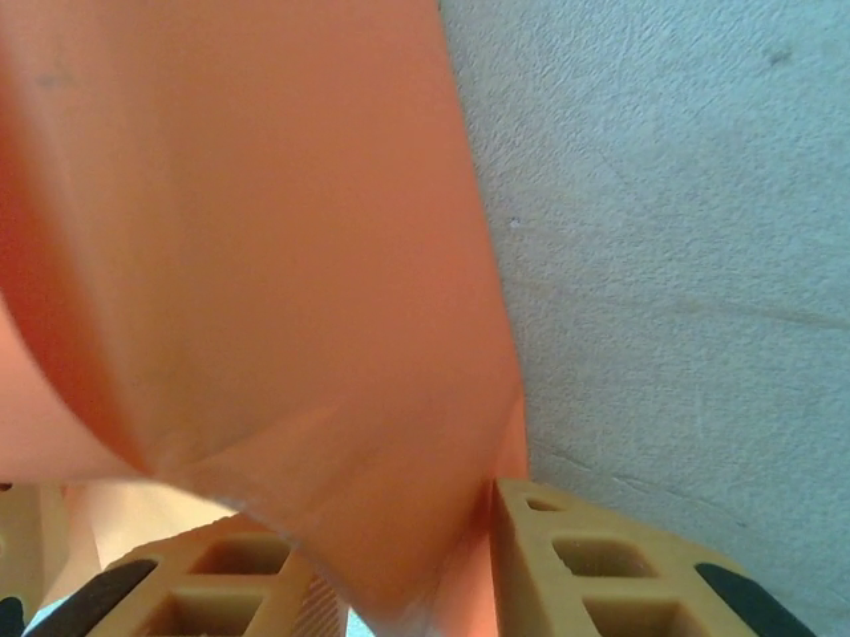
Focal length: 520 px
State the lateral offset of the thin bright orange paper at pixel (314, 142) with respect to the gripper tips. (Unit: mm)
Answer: To be in line with the thin bright orange paper at pixel (314, 142), the fingertips should slide 14 millimetres to the left.
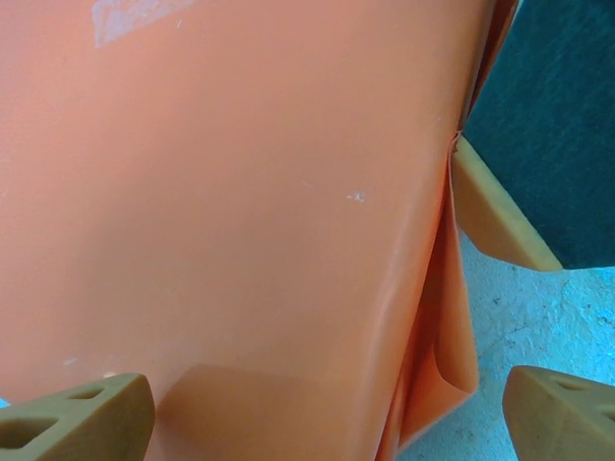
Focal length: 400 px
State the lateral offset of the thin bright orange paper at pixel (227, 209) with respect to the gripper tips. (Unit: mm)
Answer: To be in line with the thin bright orange paper at pixel (227, 209), the fingertips should slide 27 millimetres to the left.
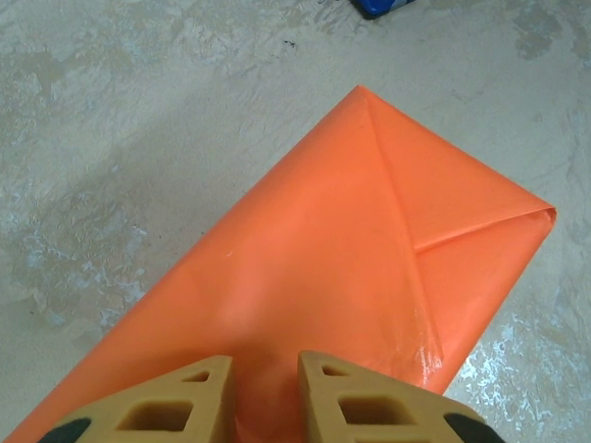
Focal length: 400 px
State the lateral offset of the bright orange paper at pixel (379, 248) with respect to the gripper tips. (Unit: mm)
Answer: To be in line with the bright orange paper at pixel (379, 248), the fingertips should slide 29 millimetres to the right.
